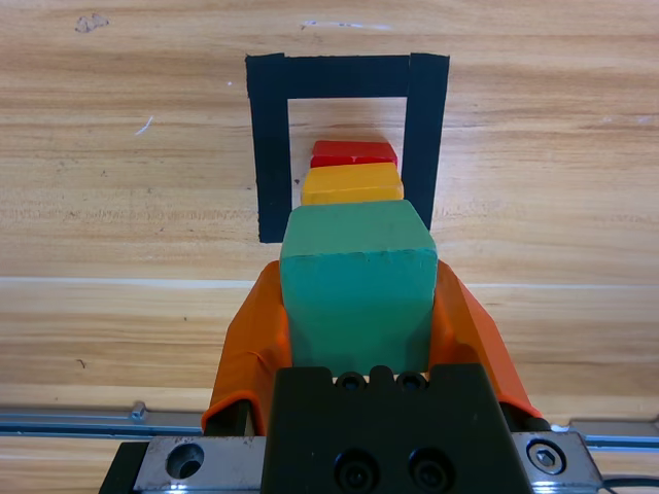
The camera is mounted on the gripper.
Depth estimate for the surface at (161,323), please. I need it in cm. 27.5 cm
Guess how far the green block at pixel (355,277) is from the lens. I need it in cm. 11.1 cm
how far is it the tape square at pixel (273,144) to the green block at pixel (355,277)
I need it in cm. 13.4 cm
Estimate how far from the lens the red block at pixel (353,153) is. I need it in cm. 19.0 cm
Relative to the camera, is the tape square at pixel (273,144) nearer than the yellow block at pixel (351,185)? No
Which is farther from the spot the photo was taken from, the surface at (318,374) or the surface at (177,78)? The surface at (177,78)
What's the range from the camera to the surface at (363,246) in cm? 11.1 cm
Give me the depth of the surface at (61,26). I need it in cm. 20.1 cm
